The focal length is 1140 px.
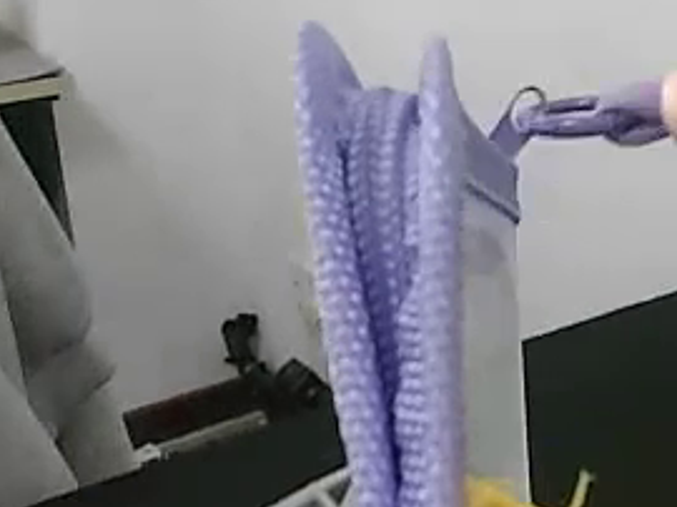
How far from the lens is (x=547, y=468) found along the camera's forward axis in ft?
1.771

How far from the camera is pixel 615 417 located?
1.881 feet

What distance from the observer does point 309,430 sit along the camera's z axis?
0.586 meters

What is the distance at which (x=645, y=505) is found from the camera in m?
0.507

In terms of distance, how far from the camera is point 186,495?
0.546m

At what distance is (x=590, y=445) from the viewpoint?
55.4cm

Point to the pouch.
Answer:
(397, 332)

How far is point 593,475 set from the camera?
0.532 meters

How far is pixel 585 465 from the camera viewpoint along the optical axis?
53.9 centimetres
